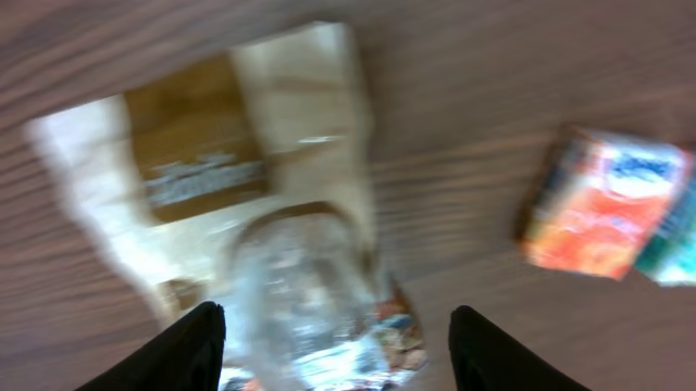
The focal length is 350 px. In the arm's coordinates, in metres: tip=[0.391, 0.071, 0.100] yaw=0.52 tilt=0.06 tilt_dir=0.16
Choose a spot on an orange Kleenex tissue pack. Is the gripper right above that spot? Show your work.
Orange Kleenex tissue pack: pixel (617, 177)
Where the gripper would land: (334, 173)
Offset right in the picture ≈ 0.134 m
Offset up in the picture ≈ 0.007 m
Picture right, in the arm's axes = (cos(yaw), sin(yaw)) = (cos(0.52), sin(0.52)) = (0.868, 0.497)
Picture up, in the arm's axes = (-sin(yaw), cos(yaw)) = (-0.497, 0.868)
Move = offset right × picture right + offset up × picture up = 0.134 × (0.868, 0.497) + 0.007 × (-0.497, 0.868) = (0.113, 0.073) m
New position = tip + move = (0.391, 0.071) + (0.113, 0.073) = (0.504, 0.144) m
Length of the move = √(0.113² + 0.073²) = 0.135 m
Lined up (within 0.02 m)? 0.135 ≥ 0.02, so no
